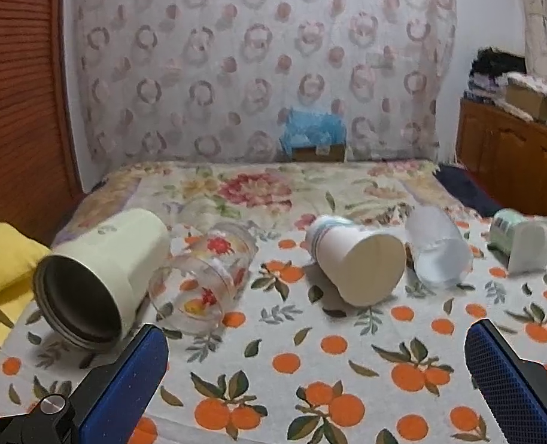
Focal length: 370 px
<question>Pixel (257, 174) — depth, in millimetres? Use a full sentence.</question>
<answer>The estimated depth of pixel (257, 174) from the camera is 1428 millimetres.</answer>
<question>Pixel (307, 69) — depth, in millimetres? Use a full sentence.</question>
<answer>The estimated depth of pixel (307, 69) from the camera is 2018 millimetres.</answer>
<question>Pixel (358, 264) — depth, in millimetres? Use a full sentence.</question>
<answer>The estimated depth of pixel (358, 264) from the camera is 297 millimetres.</answer>
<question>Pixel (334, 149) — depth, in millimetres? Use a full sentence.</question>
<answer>The estimated depth of pixel (334, 149) from the camera is 2028 millimetres.</answer>
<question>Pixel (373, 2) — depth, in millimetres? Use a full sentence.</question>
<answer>The estimated depth of pixel (373, 2) from the camera is 1818 millimetres.</answer>
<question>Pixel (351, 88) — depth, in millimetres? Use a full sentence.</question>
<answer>The estimated depth of pixel (351, 88) from the camera is 2061 millimetres.</answer>
